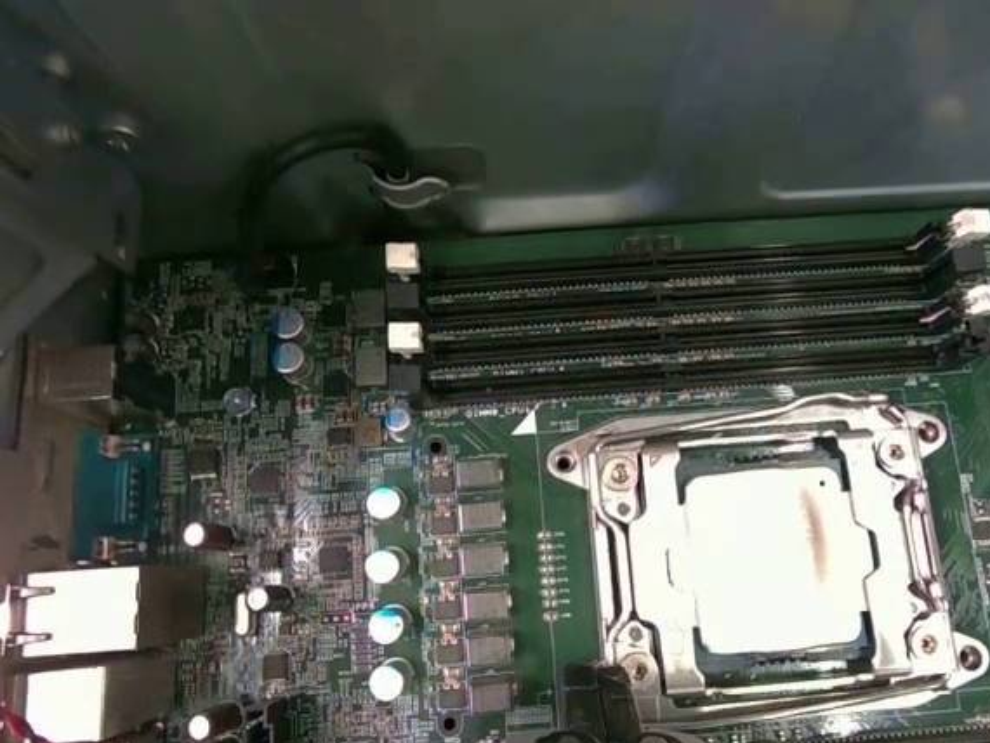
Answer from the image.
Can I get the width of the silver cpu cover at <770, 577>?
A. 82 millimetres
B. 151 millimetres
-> A.
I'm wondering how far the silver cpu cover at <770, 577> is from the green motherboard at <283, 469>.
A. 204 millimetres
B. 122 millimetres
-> B.
